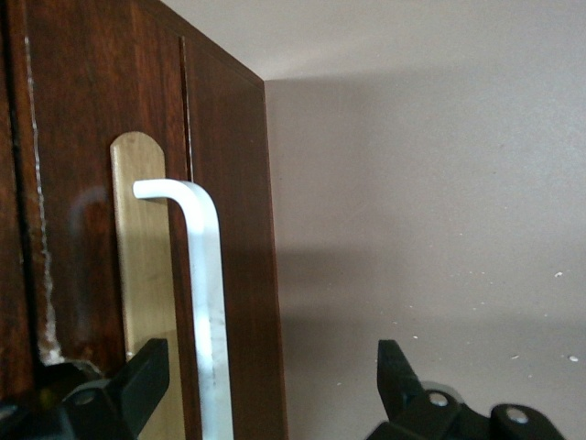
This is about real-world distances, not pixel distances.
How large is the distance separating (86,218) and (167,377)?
0.245 ft

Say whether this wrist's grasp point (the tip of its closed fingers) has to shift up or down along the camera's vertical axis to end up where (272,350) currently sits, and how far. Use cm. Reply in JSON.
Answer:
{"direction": "down", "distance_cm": 3.6}

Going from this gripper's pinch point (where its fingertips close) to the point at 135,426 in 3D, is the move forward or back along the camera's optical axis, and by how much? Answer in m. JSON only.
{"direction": "back", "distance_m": 0.042}

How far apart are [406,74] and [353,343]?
7.94 inches

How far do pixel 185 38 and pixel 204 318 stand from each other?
0.147m

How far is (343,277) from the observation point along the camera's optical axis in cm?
27.4

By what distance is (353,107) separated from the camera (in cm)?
26.4

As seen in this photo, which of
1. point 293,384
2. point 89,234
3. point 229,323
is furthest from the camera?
point 293,384

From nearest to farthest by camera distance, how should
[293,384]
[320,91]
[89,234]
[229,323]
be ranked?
[89,234], [229,323], [320,91], [293,384]

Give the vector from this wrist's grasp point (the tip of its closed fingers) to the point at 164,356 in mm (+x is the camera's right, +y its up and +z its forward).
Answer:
(-45, 7, -16)

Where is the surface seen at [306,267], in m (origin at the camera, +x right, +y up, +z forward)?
(0.008, -0.034, 0.284)

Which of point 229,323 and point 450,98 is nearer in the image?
point 229,323

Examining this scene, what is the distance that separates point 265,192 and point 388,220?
96 mm

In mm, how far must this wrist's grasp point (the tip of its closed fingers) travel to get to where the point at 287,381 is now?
148

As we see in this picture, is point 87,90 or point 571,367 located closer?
point 87,90

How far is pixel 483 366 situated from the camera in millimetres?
243

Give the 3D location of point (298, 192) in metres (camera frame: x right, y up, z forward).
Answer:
(0.002, 0.025, 0.282)

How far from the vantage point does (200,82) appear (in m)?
0.198

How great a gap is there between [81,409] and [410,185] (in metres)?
0.224

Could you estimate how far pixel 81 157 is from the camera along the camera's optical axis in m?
0.124

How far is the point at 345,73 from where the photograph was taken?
0.264m

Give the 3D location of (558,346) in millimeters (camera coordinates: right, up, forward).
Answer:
(169, -79, 227)

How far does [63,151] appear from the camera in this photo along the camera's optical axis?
0.118 meters

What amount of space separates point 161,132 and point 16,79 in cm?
6.2

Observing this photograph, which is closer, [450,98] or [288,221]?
[450,98]

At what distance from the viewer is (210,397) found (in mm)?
137

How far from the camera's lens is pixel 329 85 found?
269 millimetres
